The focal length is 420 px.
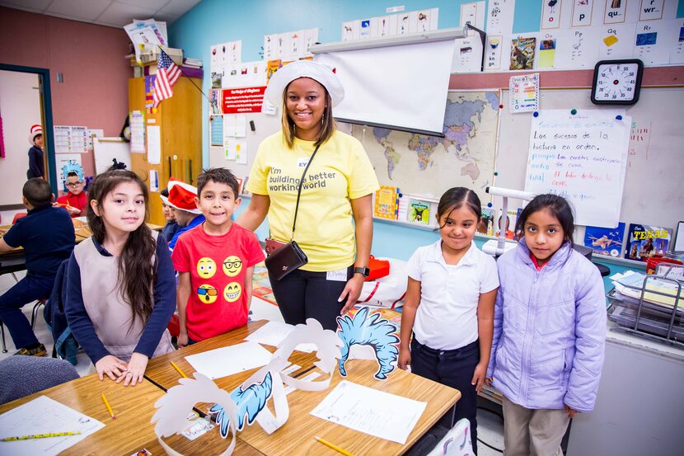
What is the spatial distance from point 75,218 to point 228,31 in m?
2.61

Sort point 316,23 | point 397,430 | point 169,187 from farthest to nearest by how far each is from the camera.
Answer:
point 316,23, point 169,187, point 397,430

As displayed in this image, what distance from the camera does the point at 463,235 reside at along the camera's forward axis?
1.53m

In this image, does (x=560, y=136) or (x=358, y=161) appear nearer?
(x=358, y=161)

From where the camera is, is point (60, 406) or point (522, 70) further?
point (522, 70)

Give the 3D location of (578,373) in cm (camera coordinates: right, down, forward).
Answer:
(78, 48, 140)

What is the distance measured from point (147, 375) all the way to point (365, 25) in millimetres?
3188

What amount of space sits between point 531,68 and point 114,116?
5517 millimetres

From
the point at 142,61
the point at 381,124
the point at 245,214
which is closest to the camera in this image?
the point at 245,214

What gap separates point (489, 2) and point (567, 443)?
8.60 ft

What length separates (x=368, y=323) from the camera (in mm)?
1259

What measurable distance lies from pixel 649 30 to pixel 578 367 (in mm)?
1980

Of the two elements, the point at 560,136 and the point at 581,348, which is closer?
the point at 581,348

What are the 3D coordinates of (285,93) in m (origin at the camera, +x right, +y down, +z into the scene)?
(-0.21, -0.50, 1.57)

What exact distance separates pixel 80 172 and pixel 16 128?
4.79 metres

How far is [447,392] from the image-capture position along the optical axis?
1.22 m

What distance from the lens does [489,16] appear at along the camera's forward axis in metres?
2.83

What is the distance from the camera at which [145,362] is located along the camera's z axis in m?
1.28

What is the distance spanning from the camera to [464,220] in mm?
1523

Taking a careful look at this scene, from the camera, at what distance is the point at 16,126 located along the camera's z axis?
7.47 metres

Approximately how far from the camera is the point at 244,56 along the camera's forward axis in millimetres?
4656

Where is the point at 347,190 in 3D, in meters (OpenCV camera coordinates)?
(0.02, -0.14, 1.61)

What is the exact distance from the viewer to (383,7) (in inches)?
133
